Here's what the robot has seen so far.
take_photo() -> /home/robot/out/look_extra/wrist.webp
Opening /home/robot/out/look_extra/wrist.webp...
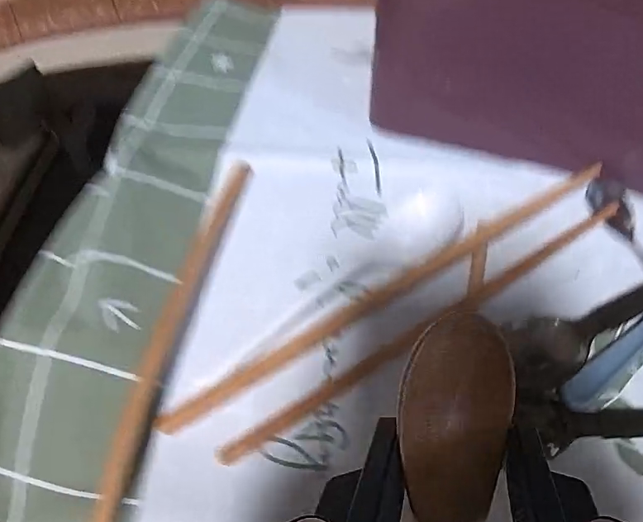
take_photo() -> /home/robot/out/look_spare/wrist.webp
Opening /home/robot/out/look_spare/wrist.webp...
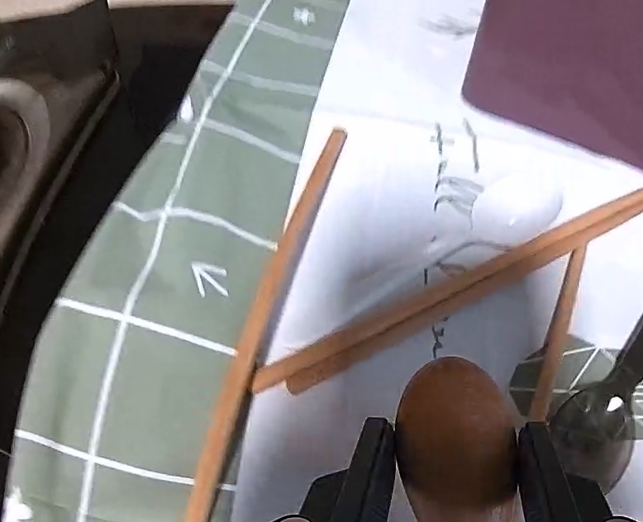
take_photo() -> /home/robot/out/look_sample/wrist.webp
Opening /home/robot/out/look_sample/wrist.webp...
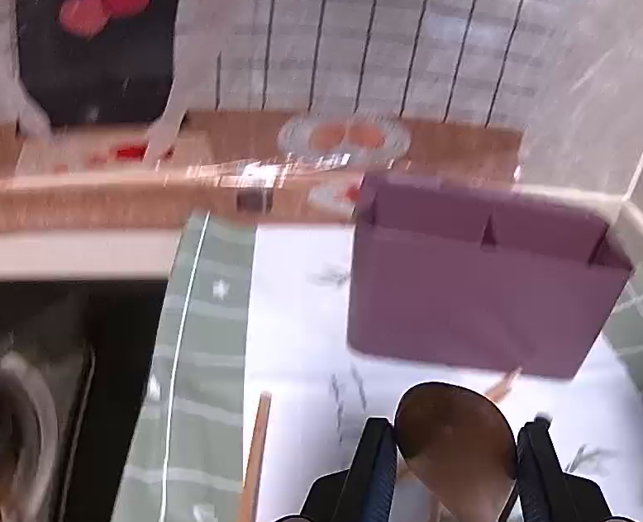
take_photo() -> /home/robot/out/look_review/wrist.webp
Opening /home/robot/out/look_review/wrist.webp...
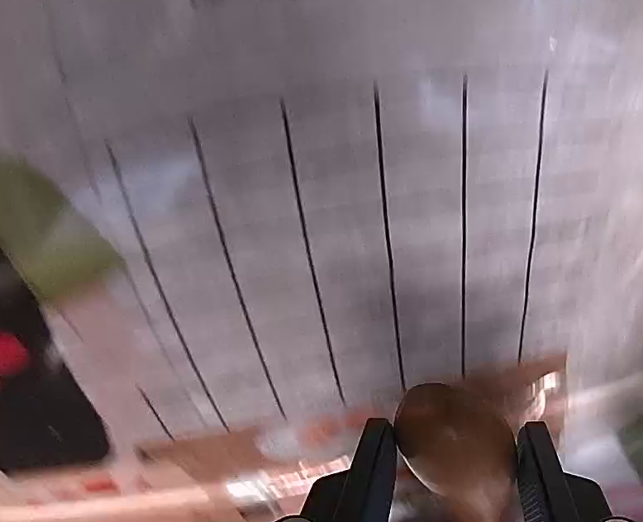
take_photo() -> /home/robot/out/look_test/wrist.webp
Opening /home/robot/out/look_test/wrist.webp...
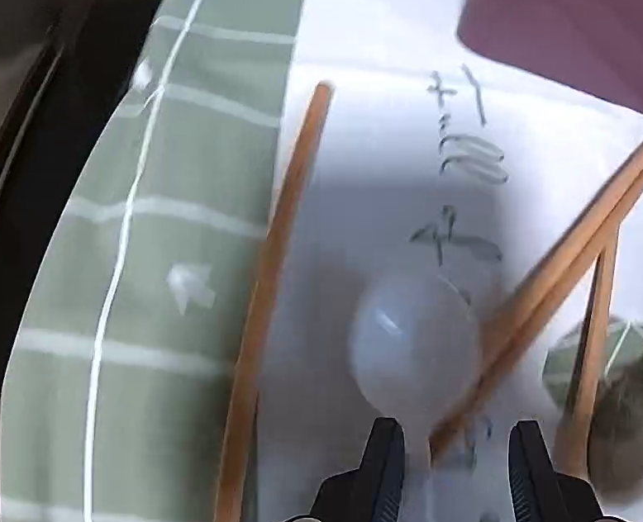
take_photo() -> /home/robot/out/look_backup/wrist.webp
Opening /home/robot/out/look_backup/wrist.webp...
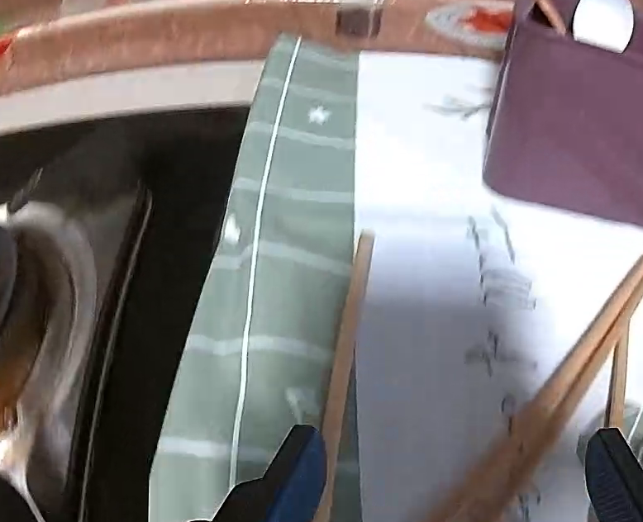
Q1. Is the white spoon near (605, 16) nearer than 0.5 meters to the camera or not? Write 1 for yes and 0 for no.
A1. 1

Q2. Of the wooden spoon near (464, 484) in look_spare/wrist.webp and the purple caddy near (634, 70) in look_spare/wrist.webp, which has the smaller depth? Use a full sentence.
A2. Between the purple caddy near (634, 70) in look_spare/wrist.webp and the wooden spoon near (464, 484) in look_spare/wrist.webp, the nearer to the camera turns out to be the wooden spoon.

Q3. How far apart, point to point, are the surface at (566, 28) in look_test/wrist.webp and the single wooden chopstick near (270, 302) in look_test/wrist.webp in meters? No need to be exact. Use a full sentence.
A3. Between the surface at (566, 28) in look_test/wrist.webp and the single wooden chopstick near (270, 302) in look_test/wrist.webp, the distance is 0.17 meters.

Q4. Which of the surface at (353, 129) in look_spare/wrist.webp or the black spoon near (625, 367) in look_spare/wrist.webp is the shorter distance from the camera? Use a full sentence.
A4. Of the two, the surface at (353, 129) in look_spare/wrist.webp and the black spoon near (625, 367) in look_spare/wrist.webp, the one nearest the camera is the black spoon near (625, 367) in look_spare/wrist.webp.

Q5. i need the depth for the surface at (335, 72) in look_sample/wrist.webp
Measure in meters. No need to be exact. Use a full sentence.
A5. In camera coordinates, the surface at (335, 72) in look_sample/wrist.webp has a depth of 0.41 meters.

